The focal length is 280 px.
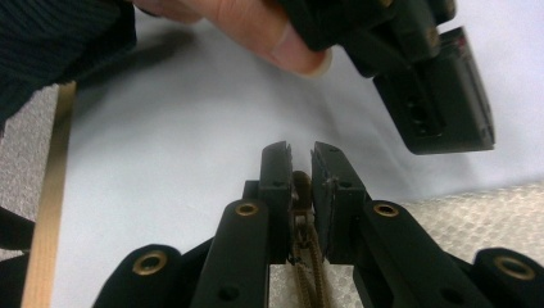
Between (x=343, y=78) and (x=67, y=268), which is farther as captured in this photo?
(x=343, y=78)

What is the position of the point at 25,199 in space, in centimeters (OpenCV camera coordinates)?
(-69.2, 12.9, 77.7)

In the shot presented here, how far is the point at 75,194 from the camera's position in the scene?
0.419 ft

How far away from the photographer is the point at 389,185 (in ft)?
0.395

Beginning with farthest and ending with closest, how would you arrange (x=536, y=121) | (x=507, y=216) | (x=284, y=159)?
(x=536, y=121) > (x=507, y=216) > (x=284, y=159)

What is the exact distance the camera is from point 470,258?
0.103 meters

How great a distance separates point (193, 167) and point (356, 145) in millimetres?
77

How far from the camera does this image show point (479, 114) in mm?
80

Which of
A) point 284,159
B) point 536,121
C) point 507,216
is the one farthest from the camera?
point 536,121

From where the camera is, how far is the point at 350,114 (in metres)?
0.138

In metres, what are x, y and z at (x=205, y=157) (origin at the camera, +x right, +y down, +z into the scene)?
(-0.031, 0.002, 0.133)

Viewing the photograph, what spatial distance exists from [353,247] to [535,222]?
0.086m

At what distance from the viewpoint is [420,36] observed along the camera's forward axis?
6.7 cm

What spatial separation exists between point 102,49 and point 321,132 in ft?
0.376

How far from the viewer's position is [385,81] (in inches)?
3.24

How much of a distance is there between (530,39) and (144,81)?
0.709ft

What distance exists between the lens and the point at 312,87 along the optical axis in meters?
0.147

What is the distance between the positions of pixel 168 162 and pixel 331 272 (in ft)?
0.287

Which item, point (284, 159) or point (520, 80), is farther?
point (520, 80)

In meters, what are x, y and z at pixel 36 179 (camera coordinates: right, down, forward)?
(-0.683, 0.074, 0.805)

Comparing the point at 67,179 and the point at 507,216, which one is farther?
the point at 67,179

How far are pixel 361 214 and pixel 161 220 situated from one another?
8.8 centimetres

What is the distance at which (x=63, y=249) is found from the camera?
0.117 m
